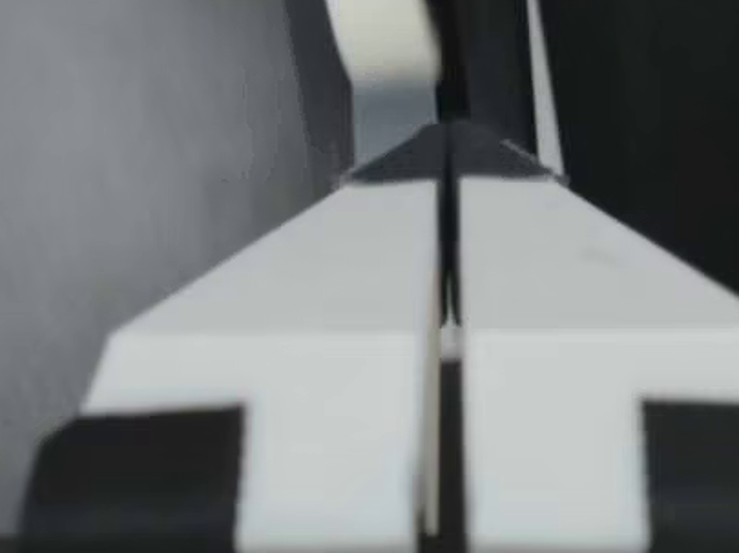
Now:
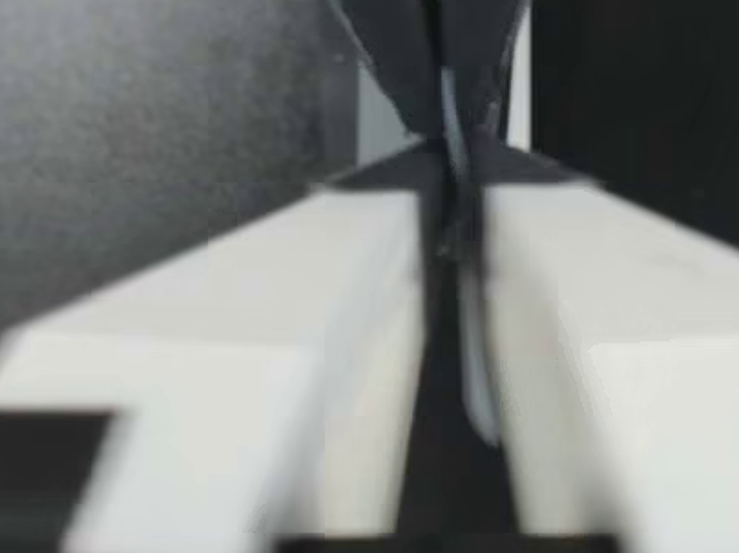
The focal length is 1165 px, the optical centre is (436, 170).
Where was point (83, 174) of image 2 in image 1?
[63, 361]
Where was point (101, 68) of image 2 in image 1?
[77, 235]
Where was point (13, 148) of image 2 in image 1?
out of view
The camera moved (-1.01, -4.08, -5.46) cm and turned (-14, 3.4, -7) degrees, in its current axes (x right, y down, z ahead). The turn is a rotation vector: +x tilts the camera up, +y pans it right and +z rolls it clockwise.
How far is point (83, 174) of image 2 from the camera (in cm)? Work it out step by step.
Same point in image 1: (63, 361)
Lens distortion: small
With the camera's turn undone = (63, 361) rotated by (14, -3.4, 7) degrees = (-16, 24)
Disparity in y = 24 - 174 = -150 px
Pixels from centre = 24 - 170 = -146 px
Depth = (focal length · move down - pixels from centre · move ahead) / disparity = (1165 · (-4.08) - (-146) · (-5.46)) / (-150) = (-4753.2 - 797.16) / (-150) = -5550.36 / (-150) = 37.0 cm
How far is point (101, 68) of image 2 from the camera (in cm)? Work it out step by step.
Same point in image 1: (77, 235)
Lens distortion: small
With the camera's turn undone = (77, 235) rotated by (14, -3.4, 7) degrees = (3, -104)
Disparity in y = -104 - 68 = -172 px
Pixels from centre = -104 - 170 = -274 px
Depth = (focal length · move down - pixels from centre · move ahead) / disparity = (1165 · (-4.08) - (-274) · (-5.46)) / (-172) = (-4753.2 - 1496.04) / (-172) = -6249.24 / (-172) = 36.3 cm
